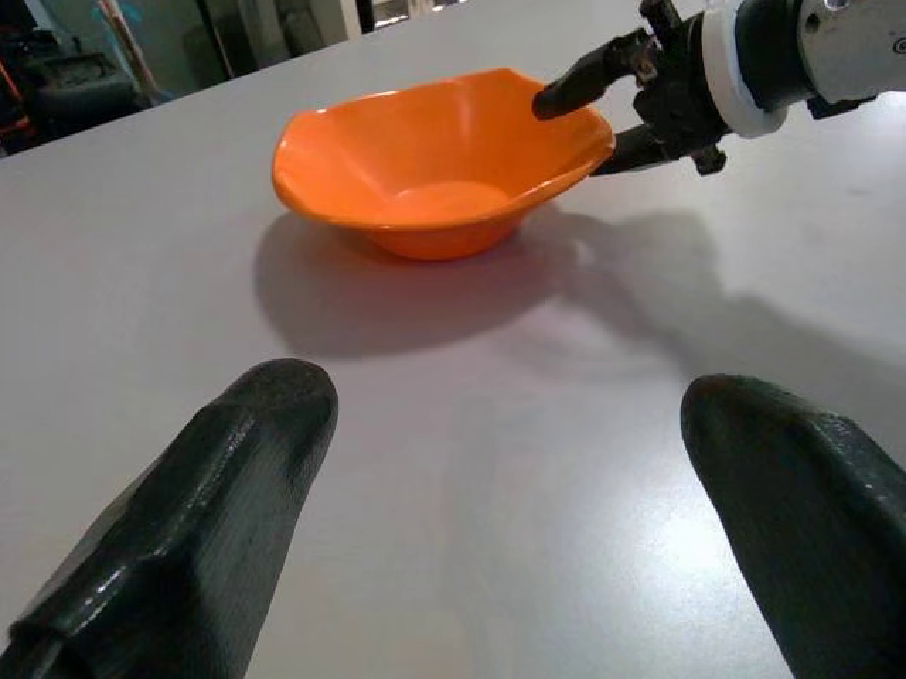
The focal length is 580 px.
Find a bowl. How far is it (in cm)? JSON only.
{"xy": [432, 169], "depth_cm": 38.9}
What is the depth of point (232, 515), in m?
0.06
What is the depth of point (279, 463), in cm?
7.8
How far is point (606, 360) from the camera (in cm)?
24.7
